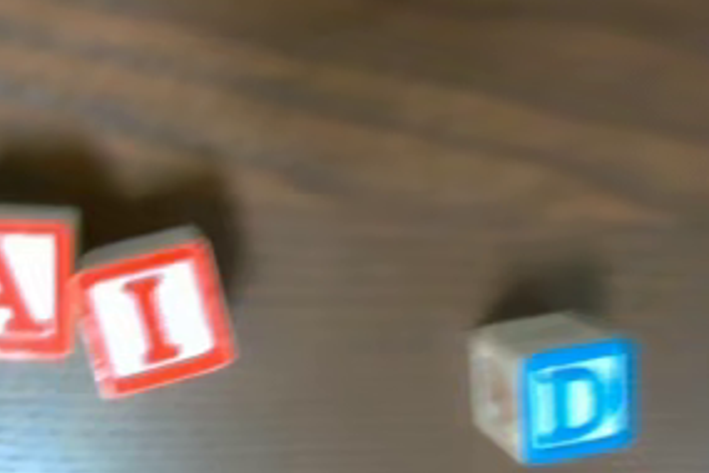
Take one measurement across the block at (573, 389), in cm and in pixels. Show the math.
Real span ≈ 4.2 cm
Edges: (473, 389), (635, 389)
Apparent span = 635 - 473 = 162 px
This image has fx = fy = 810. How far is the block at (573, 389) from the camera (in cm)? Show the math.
Depth = focal length · real span / apparent span = 810 · 4.2 / 162 = 21.0 cm
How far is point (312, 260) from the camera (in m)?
0.215
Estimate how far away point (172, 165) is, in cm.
20.3
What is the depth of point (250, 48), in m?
0.200
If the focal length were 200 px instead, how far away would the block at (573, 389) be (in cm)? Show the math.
Depth = focal length · real span / apparent span = 200 · 4.2 / 162 = 5.2 cm
